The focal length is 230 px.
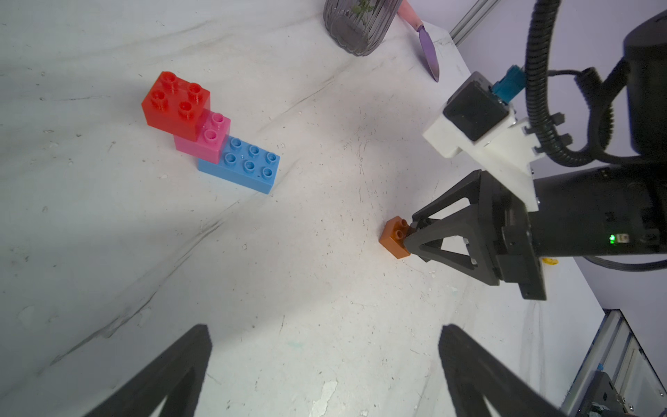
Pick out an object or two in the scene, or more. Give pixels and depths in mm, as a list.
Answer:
- longer light-blue brick (245, 170): 201 mm
- table (288, 289): 203 mm

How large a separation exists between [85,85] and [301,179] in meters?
0.189

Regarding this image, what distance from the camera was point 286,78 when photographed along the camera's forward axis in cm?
29.3

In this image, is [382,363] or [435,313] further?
[435,313]

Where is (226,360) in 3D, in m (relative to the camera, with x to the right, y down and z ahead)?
(-0.072, 0.104, 0.167)

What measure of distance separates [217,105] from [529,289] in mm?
303

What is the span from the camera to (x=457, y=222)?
0.611ft

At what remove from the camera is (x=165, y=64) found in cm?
22.6

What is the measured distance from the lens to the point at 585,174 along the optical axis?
16.0 centimetres

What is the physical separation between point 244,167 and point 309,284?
11.3 centimetres

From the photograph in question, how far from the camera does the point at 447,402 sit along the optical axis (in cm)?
23.4

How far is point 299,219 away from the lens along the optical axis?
232mm

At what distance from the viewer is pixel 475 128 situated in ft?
0.523

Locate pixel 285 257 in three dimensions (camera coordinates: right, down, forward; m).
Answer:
(-0.039, 0.044, 0.212)

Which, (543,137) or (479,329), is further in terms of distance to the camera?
(479,329)

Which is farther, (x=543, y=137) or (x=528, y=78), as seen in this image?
(x=543, y=137)

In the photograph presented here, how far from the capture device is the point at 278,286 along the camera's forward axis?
0.201m

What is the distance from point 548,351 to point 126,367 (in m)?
0.496
